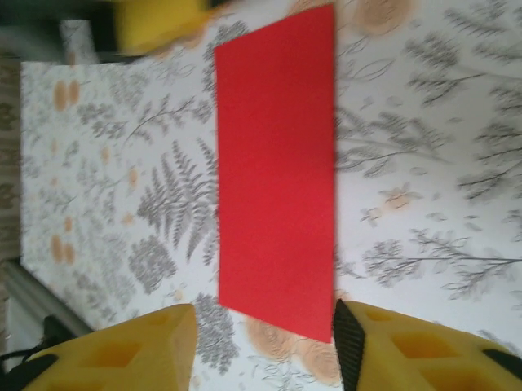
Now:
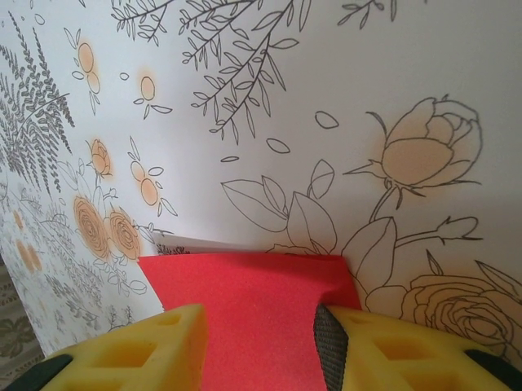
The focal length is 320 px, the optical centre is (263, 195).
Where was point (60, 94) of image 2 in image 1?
out of view
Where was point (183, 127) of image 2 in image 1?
out of view
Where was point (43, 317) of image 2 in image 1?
[48, 160]
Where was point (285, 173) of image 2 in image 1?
out of view
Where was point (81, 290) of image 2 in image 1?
[119, 102]
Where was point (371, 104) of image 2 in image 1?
out of view
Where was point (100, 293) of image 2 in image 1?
[142, 95]
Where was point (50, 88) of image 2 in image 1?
out of view
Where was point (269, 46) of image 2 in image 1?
out of view
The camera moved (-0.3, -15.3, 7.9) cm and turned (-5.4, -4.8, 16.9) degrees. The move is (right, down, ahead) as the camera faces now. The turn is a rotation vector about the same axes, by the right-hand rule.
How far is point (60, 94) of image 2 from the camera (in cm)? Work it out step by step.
Same point in image 1: out of view, so can't triangulate
Estimated depth ~ 15.6 cm
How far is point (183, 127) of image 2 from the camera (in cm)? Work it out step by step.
Same point in image 1: out of view, so can't triangulate
Estimated depth ~ 10.5 cm
